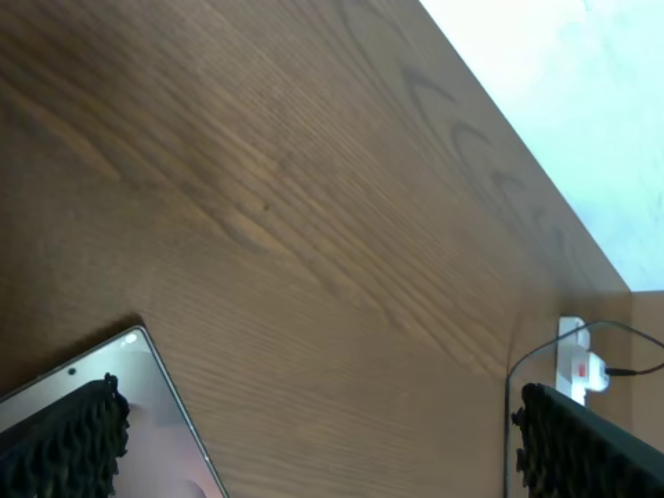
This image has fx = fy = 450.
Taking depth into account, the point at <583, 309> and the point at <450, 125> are 0.489 m apart.
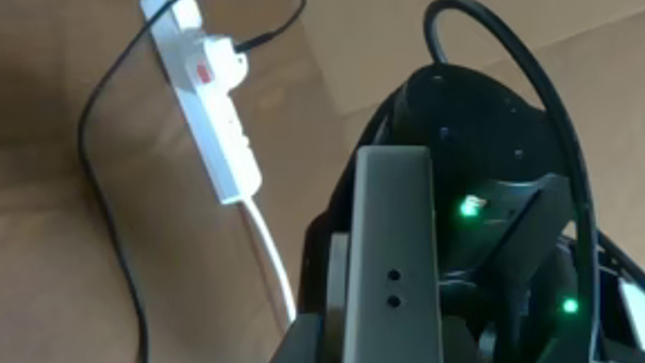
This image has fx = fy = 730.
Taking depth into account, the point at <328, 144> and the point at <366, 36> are 0.171 m apart.
